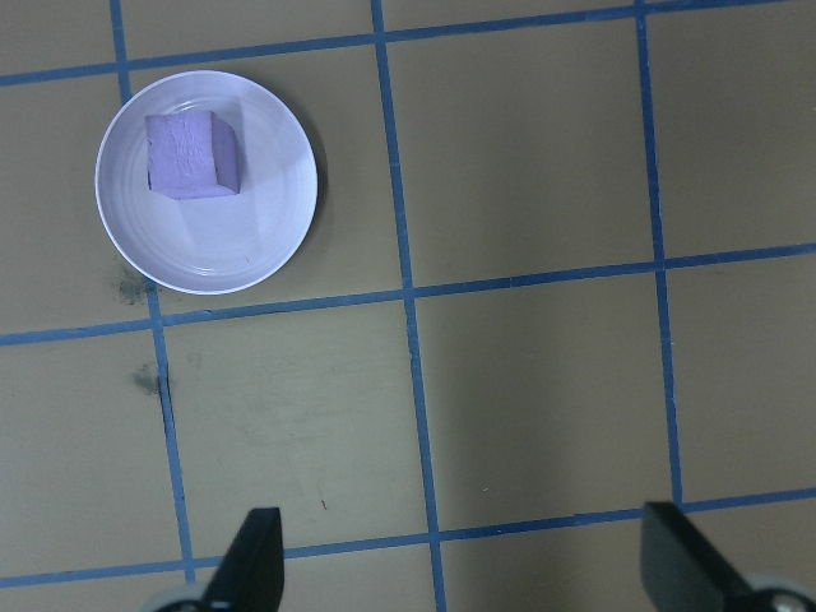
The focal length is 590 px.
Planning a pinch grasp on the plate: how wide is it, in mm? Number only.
195
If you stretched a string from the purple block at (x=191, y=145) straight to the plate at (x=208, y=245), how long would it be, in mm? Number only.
100
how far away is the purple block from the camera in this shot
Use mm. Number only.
483
